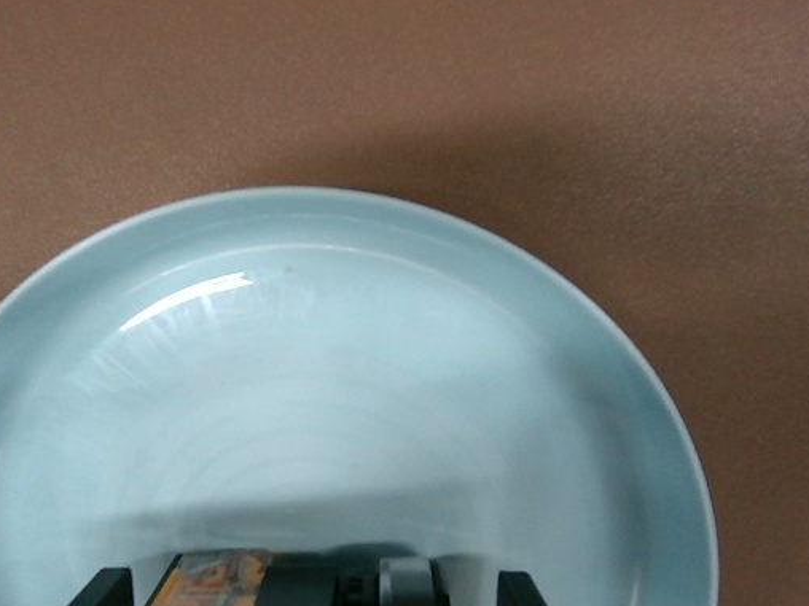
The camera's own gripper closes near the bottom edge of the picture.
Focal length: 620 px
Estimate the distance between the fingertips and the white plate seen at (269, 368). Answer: Straight-line range from the fingertips to the white plate seen at (269, 368): 67 mm.
